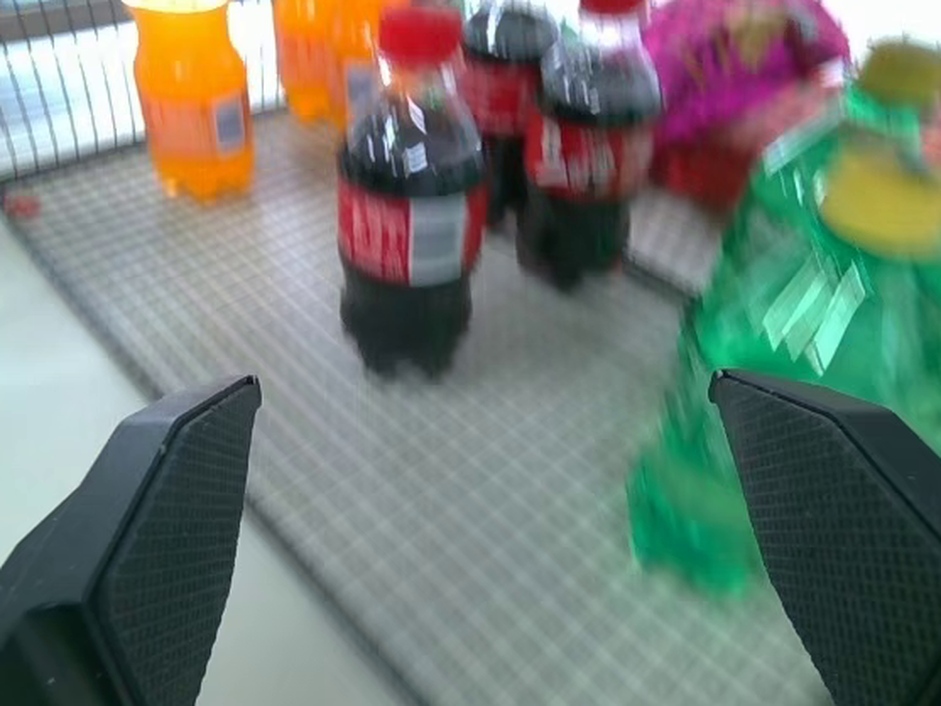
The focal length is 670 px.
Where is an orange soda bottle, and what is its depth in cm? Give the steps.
Pixel: (190, 70)
Endpoints: (140, 97), (245, 79)
Apparent size = √((245 − 140)² + (97 − 79)²) = 107 px
True size ≈ 6.0 cm
Depth = focal length × true size / apparent size = 670 × 6.0 / 107 = 37.6 cm
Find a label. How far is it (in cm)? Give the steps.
Pixel: (423, 240)
Endpoints: (338, 231), (480, 236)
Apparent size = √((480 − 338)² + (236 − 231)²) = 142 px
True size ≈ 6.3 cm
Depth = focal length × true size / apparent size = 670 × 6.3 / 142 = 29.7 cm
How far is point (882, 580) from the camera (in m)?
0.066
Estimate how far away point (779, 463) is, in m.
0.085
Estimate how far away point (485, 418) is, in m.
0.308
